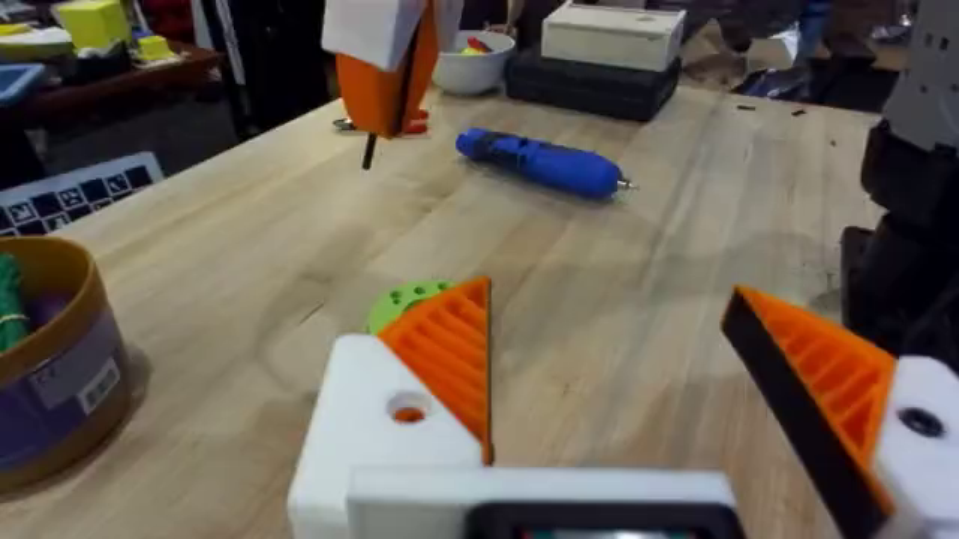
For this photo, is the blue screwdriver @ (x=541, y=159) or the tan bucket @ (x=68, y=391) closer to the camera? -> The tan bucket, I think.
